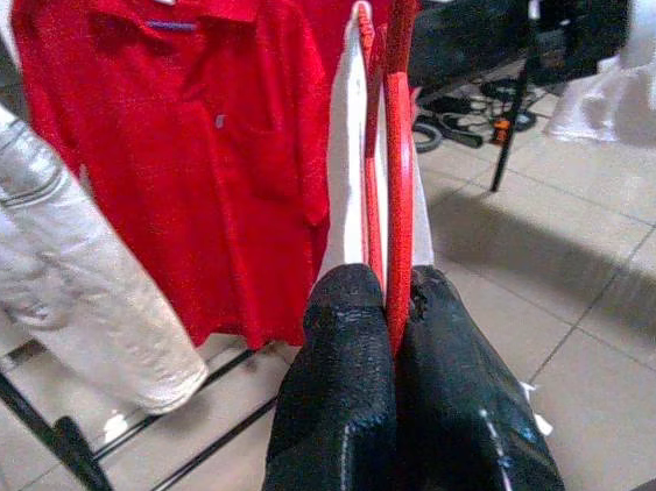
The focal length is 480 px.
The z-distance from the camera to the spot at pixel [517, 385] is 6.4 cm.
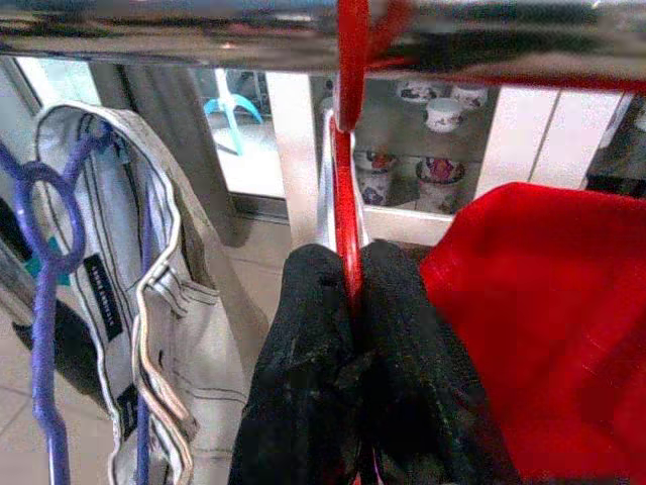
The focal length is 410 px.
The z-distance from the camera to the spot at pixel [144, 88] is 87.1 cm.
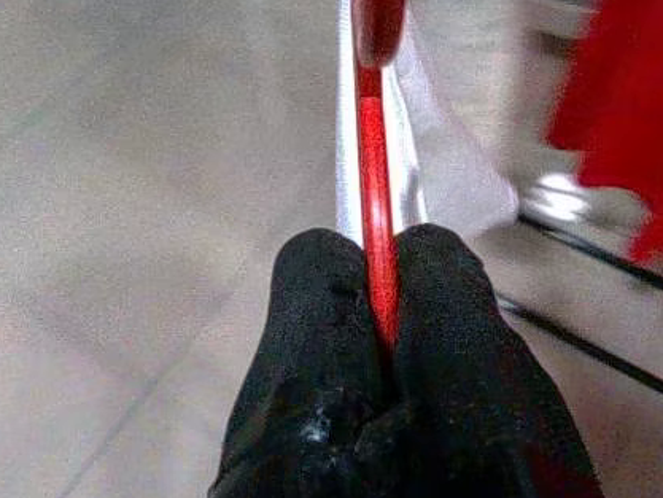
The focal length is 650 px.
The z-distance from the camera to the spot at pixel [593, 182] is 65.6 cm.
